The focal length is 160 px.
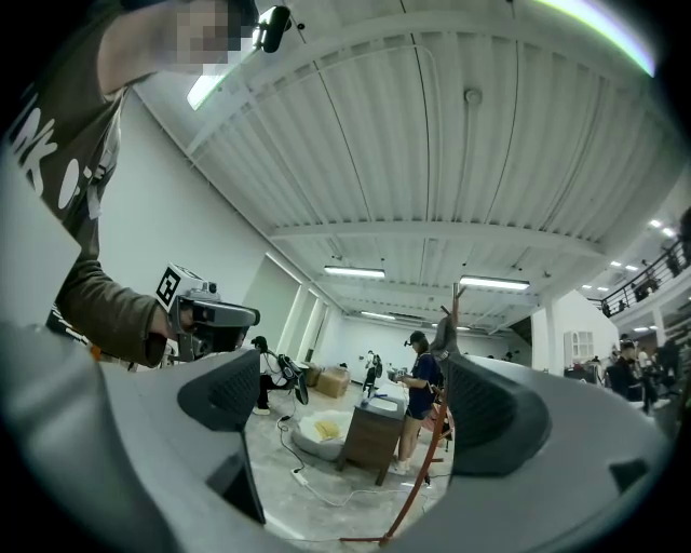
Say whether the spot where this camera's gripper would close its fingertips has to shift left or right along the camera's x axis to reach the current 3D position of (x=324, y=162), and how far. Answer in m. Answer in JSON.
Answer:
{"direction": "left", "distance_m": 0.234}

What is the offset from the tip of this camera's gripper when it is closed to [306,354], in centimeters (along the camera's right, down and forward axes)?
(-124.1, 239.2, 452.9)

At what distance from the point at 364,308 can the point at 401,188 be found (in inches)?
149.40

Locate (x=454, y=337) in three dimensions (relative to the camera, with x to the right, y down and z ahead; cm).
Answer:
(50.2, 29.3, 65.7)

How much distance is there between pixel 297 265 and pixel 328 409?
3.152 metres

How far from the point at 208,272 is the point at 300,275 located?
2336 millimetres

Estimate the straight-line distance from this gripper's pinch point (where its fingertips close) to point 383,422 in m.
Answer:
1.682

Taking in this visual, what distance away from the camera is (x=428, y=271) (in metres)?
2.839

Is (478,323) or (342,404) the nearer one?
(342,404)

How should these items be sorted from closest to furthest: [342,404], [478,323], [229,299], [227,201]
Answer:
[227,201] < [229,299] < [342,404] < [478,323]

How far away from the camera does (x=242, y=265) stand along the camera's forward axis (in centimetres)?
266.5

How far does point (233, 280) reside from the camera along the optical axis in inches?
99.35

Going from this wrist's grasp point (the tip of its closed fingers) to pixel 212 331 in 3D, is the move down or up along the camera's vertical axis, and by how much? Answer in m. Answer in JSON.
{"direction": "down", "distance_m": 0.048}

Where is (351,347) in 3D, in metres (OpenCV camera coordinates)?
(0.145, 2.262, 4.861)

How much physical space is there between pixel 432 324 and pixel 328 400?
363.1 centimetres

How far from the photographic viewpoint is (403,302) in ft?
14.831

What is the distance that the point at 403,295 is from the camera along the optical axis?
4053 mm

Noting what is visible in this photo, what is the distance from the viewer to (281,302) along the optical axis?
12.333 feet

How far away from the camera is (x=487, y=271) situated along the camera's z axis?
2288 mm

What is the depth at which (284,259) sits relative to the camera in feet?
11.922

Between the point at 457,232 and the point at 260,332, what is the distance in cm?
393.7

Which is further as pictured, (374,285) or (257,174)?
(374,285)

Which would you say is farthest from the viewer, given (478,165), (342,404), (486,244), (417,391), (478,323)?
(478,323)

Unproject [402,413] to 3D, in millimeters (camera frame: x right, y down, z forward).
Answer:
(552, 1379, 1296)

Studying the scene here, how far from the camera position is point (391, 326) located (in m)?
4.857

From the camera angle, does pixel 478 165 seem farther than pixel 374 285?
No

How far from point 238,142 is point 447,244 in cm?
305.8
